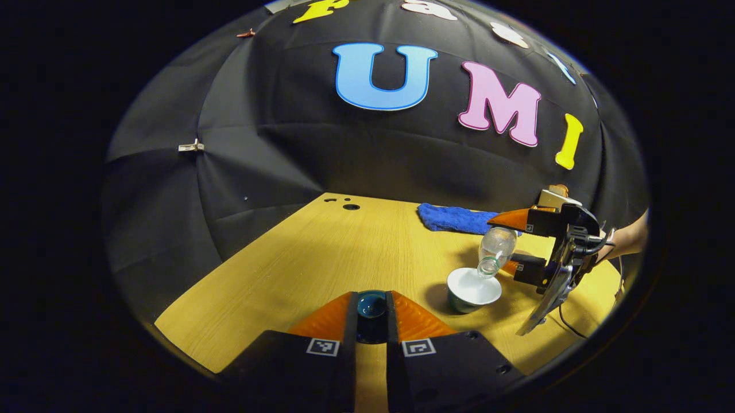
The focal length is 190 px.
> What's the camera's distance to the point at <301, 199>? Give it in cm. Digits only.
67.6
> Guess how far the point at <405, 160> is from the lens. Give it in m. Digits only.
0.577
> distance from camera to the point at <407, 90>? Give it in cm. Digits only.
43.8
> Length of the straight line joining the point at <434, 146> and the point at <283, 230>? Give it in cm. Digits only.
52.5
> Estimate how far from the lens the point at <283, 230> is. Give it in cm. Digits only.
39.1
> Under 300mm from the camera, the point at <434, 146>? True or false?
False.
